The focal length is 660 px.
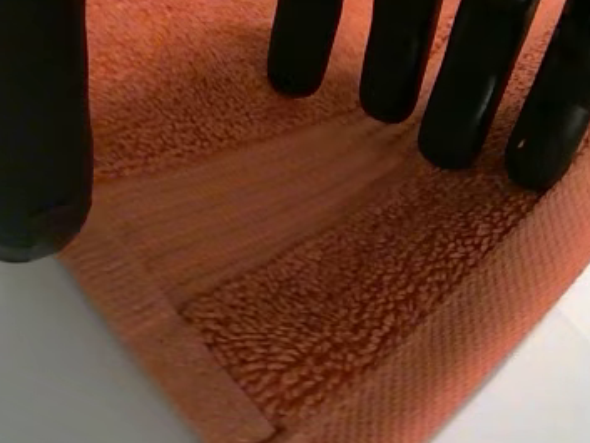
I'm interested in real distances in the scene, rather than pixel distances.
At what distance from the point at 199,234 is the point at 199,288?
0.046ft

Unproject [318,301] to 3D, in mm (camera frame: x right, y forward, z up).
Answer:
(5, 145, -18)

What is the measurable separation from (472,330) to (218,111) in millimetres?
84

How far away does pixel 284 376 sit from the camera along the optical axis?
0.429 feet

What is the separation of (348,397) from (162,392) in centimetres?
3.7

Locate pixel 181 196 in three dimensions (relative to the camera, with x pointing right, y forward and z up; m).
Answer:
(-0.026, 0.151, 0.006)

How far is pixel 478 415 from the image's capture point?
14.2cm

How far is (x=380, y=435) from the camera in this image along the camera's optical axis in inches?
5.08

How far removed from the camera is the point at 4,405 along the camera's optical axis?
111 mm

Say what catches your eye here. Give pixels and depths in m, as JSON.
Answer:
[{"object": "towel", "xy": [355, 316], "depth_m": 0.145}]

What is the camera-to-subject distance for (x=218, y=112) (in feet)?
0.562

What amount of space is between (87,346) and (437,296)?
7.9 centimetres

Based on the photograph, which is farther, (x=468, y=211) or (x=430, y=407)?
(x=468, y=211)

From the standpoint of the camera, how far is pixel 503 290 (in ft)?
0.537

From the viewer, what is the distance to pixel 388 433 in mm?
130

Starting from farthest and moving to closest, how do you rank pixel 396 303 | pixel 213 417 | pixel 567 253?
pixel 567 253 > pixel 396 303 > pixel 213 417

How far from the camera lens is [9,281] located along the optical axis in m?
0.124

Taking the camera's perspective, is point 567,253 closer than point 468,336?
No
